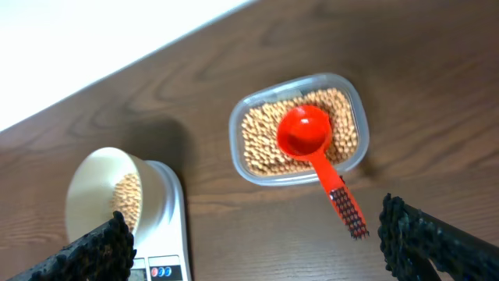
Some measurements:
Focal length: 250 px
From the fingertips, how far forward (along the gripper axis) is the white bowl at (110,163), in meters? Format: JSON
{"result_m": 0.291}
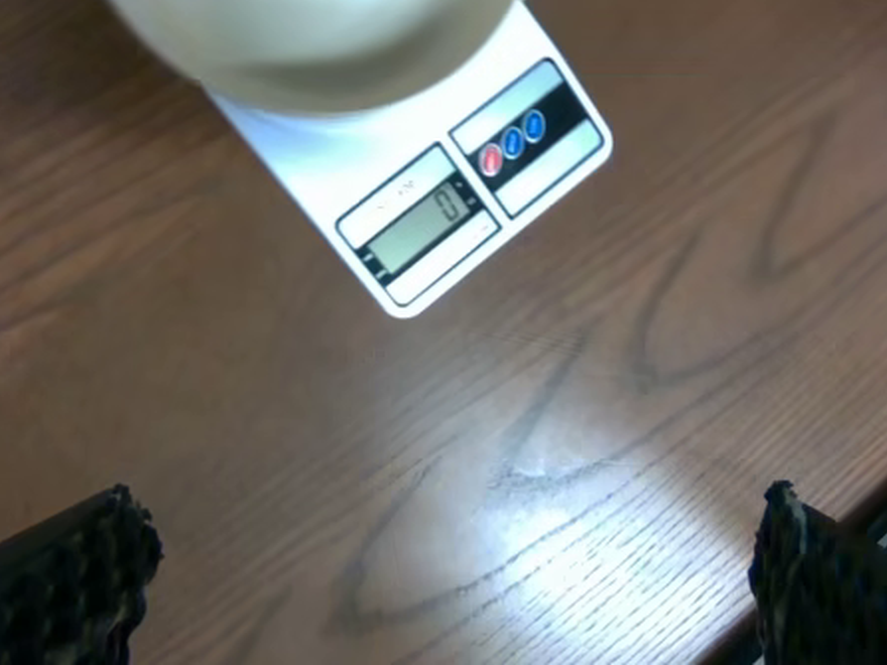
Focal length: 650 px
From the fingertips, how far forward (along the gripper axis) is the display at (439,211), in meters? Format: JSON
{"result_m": 0.244}
